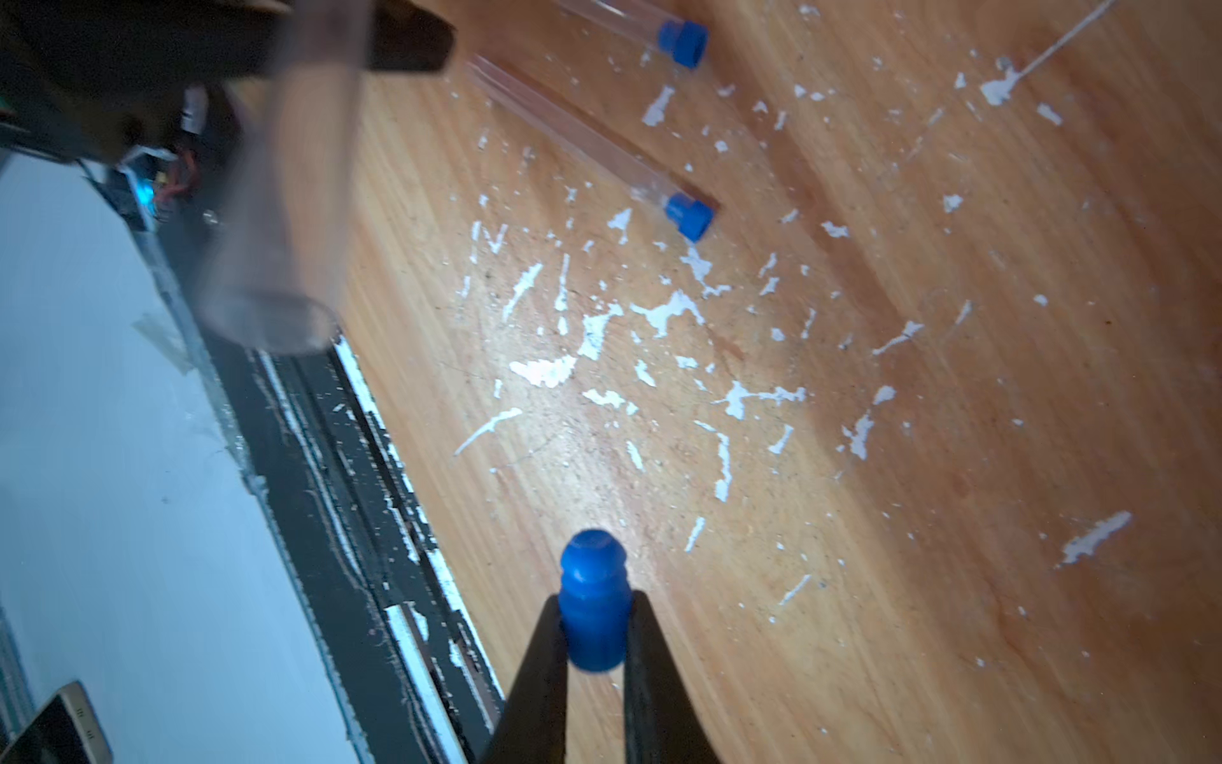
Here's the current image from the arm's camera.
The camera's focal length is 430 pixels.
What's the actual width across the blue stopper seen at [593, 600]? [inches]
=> about 0.6 inches
